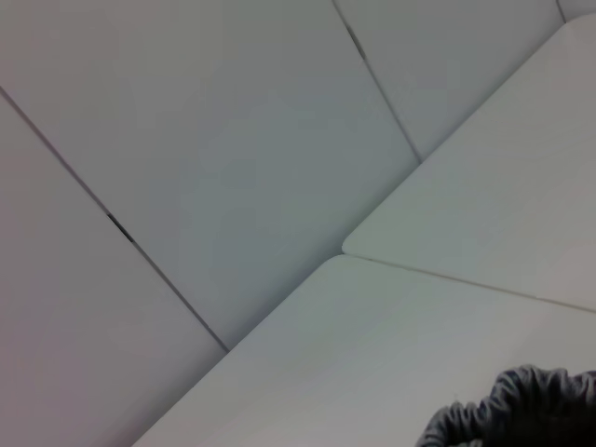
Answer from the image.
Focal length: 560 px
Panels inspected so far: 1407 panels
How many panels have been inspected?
So far, 1407 panels have been inspected.
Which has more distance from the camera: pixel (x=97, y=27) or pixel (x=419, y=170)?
pixel (x=419, y=170)
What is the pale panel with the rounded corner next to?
It is next to another pale panel, with a thin seam between them.
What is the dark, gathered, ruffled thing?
It looks like a piece of gathered dark fabric.
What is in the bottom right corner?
Dark ruffled fabric
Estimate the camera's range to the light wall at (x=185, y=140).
about 65.7 cm
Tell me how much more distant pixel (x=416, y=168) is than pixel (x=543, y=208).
about 24.1 cm
